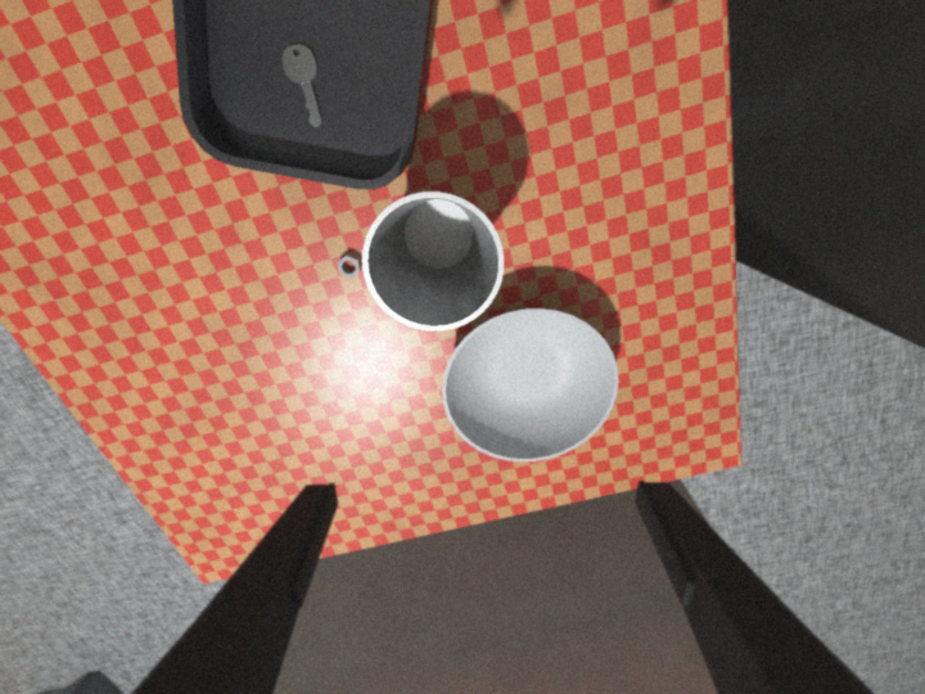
How far do the fingertips need to slide left or right to match up with the cup (cm)?

In the left-right direction, the cup is displaced from the claw by 3.3 centimetres left.

Tell me the horizontal and vertical moves to align the end effector with the tray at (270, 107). I need it in cm.

Getting the TCP in line with the tray takes 14.3 centimetres left and 10.8 centimetres up.

Side of the nut with respect to the end effector: left or right?

Aligning the TCP with the nut requires a shift to the left.

What two moves in the plane at right angles to the fingers would put the TCP in line with the surface at (61, 148) (cm)?

The sideways and vertical offset from the gripper's axis to the surface at (61, 148) is 29.9 centimetres left and 8.2 centimetres up.

What left-right and up-down translation of the end effector aligns it with the key, leaving depth alone (cm)?

To face the key head-on, the hand should translate 11.6 centimetres left and 12.6 centimetres up.

Before grasping the surface at (135, 243), what lateral and vertical alignment move is needed (cm)?

To center the surface at (135, 243) on the tool axis, the gripper moves 26.6 centimetres left and 1.3 centimetres up.

